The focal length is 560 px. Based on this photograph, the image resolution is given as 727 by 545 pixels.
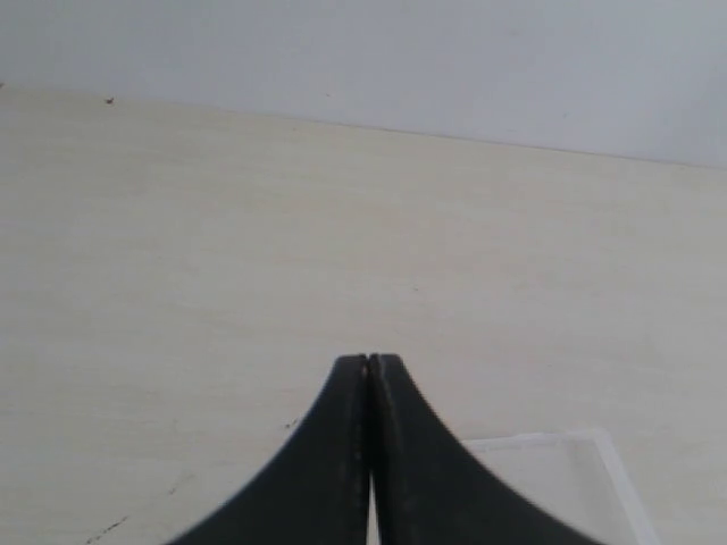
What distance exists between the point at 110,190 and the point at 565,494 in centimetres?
43.7

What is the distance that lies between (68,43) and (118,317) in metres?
0.32

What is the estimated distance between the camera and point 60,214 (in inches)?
18.87

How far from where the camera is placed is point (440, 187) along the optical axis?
0.56m

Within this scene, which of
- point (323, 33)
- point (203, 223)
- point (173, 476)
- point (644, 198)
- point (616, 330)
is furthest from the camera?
point (644, 198)

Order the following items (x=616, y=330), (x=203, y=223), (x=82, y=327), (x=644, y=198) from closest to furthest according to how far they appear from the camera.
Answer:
1. (x=82, y=327)
2. (x=616, y=330)
3. (x=203, y=223)
4. (x=644, y=198)

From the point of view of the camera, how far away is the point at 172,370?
1.266 ft

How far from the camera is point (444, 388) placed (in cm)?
40.0

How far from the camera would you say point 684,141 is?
0.62 metres

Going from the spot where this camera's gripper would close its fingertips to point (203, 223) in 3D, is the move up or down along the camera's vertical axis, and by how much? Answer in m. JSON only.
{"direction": "up", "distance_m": 0.053}

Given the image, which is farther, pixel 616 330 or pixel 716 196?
pixel 716 196

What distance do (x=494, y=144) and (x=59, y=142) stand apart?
0.45m

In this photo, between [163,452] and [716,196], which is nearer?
[163,452]

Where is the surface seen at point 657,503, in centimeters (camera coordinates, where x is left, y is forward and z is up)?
(-18.8, 35.9, -16.3)

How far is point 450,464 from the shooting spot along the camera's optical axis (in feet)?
0.25

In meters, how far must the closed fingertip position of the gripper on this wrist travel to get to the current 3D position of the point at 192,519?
0.26

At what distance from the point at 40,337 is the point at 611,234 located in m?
0.49

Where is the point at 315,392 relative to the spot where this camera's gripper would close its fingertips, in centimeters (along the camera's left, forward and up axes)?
(3.4, 26.7, -6.8)

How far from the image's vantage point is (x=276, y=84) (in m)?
0.59

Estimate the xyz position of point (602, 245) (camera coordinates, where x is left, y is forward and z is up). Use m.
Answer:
(-0.227, 0.529, 0.001)

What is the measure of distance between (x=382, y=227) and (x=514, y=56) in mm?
221

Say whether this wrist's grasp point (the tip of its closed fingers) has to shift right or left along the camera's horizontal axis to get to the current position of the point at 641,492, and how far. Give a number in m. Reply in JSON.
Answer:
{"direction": "right", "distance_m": 0.178}

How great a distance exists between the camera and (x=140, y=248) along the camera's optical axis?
0.46 meters

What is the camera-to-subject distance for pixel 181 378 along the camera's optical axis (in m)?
0.38

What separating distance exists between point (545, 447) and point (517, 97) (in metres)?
0.36

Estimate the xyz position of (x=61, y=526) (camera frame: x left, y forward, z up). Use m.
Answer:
(0.166, 0.312, -0.154)
